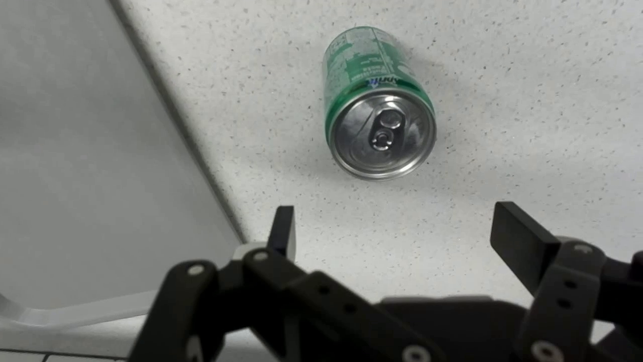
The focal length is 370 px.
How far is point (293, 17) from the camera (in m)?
0.24
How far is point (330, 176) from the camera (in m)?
0.32
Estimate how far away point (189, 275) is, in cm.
10.3
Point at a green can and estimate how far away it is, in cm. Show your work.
Position in the image: (380, 114)
Endpoints: (325, 105), (430, 101)
Span in the image = √((430 - 325)² + (105 - 101)²) = 105 px
Real span ≈ 5.2 cm
Depth = focal length · real span / span in the image = 370 · 5.2 / 105 = 18.3 cm
